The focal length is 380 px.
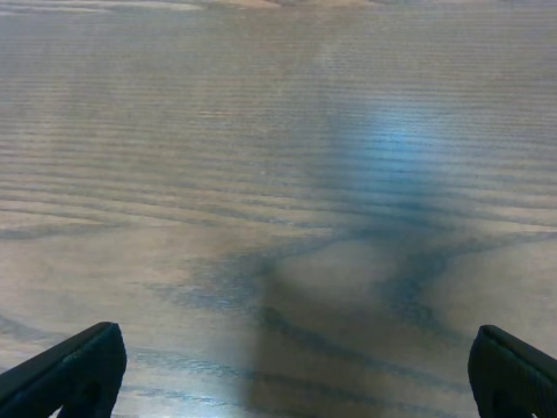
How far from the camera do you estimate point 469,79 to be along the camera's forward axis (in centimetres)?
24.2

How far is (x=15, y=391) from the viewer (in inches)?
2.47

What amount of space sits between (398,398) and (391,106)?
0.558 feet

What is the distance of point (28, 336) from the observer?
8.18 inches

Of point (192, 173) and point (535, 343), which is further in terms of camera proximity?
point (192, 173)

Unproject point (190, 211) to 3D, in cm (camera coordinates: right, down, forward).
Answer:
(-5.2, 0.2, 22.6)

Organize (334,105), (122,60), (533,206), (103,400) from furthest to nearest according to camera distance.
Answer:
(122,60)
(334,105)
(533,206)
(103,400)

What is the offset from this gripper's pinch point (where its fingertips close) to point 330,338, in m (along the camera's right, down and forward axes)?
(0.023, 0.031, 0.094)

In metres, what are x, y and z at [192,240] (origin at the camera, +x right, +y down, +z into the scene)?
(-0.049, 0.018, 0.219)

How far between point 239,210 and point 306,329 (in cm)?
7.7

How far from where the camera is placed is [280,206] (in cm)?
22.1

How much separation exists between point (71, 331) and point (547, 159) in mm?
286

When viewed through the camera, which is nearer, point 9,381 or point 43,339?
point 9,381

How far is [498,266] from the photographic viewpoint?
7.59 inches

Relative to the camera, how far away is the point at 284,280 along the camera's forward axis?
20.3 cm

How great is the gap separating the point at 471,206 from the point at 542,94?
0.095 m

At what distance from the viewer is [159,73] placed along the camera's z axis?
0.274 metres

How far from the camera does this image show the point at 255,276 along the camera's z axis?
206mm

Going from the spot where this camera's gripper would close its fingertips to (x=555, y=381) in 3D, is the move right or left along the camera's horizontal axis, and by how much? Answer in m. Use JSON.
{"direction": "right", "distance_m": 0.046}

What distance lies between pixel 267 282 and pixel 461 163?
0.438 ft

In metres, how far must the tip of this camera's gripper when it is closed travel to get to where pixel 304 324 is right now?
0.102

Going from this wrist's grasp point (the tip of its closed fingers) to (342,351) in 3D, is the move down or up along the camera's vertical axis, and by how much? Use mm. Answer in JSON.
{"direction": "down", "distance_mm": 37}

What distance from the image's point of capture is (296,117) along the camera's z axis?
0.245 m

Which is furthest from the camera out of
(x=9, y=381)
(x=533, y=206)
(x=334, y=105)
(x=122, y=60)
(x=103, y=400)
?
(x=122, y=60)

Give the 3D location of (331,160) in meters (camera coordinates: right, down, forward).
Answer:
(0.032, -0.029, 0.229)

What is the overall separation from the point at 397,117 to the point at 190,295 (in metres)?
0.164

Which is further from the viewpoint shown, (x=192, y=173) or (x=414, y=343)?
(x=192, y=173)
